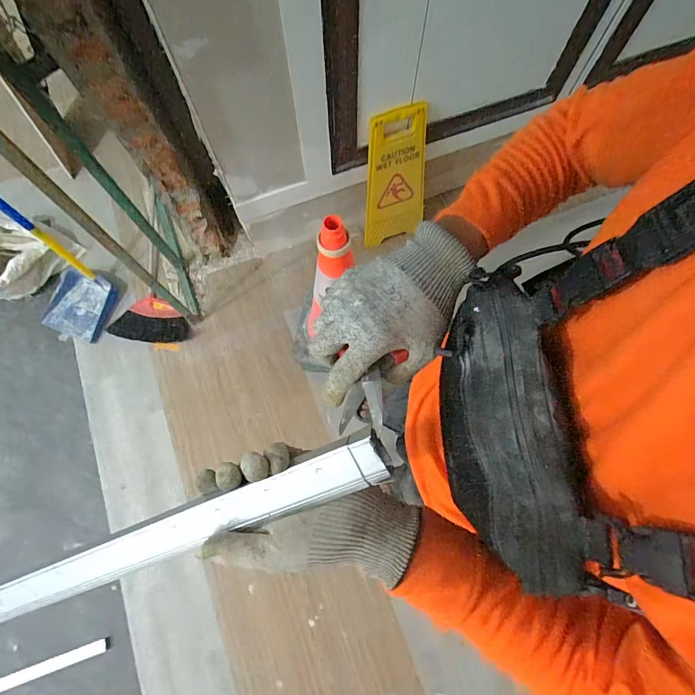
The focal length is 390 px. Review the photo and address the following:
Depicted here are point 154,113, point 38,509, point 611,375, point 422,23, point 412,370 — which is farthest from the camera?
point 38,509

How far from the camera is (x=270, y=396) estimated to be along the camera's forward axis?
5.812 feet

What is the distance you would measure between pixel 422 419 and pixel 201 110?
1130 mm

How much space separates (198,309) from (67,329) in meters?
0.627

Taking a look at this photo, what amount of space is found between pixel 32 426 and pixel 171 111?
4.970 feet

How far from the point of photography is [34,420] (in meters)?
1.784

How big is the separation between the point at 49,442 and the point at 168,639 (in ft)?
3.309

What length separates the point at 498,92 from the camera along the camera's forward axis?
1501 mm

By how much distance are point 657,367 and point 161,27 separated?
1222 mm

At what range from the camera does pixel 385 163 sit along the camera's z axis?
4.867 ft

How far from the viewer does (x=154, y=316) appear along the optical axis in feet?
6.027

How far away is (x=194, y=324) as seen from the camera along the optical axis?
70.07 inches

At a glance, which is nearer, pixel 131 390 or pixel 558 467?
pixel 558 467

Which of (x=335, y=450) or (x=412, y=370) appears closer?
(x=335, y=450)

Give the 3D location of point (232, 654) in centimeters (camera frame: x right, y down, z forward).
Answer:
(-41.1, 109.3, 139.1)

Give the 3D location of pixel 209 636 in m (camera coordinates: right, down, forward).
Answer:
(-0.529, 1.105, 1.493)

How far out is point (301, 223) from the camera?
1.797 m

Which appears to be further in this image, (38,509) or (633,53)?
(38,509)

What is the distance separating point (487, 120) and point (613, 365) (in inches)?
65.80

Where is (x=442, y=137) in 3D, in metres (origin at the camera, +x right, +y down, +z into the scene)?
(0.379, -0.838, 1.558)

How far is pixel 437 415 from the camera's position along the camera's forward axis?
547 mm

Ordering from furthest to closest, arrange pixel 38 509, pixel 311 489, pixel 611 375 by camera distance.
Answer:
1. pixel 38 509
2. pixel 311 489
3. pixel 611 375

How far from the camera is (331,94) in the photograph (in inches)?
48.74
